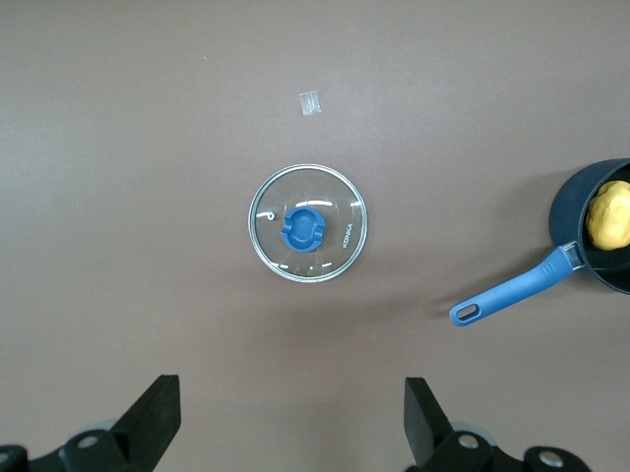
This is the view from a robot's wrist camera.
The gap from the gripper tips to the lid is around 35 centimeters.
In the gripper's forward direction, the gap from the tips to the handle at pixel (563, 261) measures 29 centimeters.
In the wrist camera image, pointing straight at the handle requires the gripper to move up.
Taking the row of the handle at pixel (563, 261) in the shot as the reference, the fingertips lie below it.
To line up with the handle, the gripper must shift right.
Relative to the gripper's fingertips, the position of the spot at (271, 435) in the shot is lower.
